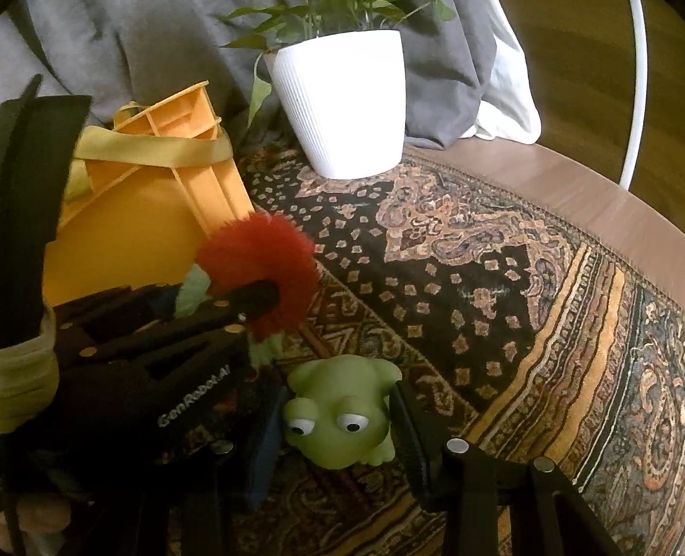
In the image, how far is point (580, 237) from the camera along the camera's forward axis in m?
0.188

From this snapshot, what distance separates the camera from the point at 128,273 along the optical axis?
0.174 meters

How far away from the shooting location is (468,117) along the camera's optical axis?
0.319 metres

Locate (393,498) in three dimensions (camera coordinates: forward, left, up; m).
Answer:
(0.099, -0.022, -0.091)

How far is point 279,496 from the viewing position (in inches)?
4.21

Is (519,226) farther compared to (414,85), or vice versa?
(414,85)

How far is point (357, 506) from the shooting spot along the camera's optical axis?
9.9 centimetres

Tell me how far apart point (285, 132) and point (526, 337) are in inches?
15.96

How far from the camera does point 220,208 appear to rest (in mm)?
194

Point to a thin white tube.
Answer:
(638, 72)

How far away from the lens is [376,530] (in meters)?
0.090

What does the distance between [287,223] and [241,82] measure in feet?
1.048

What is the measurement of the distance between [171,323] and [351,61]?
0.808 ft

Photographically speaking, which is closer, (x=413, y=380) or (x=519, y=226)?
(x=413, y=380)

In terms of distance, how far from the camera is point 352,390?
10.1 cm

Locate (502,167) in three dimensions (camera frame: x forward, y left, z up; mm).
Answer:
(287, -178, 129)

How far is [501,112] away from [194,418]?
18.78 inches

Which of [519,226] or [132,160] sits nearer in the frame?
[132,160]
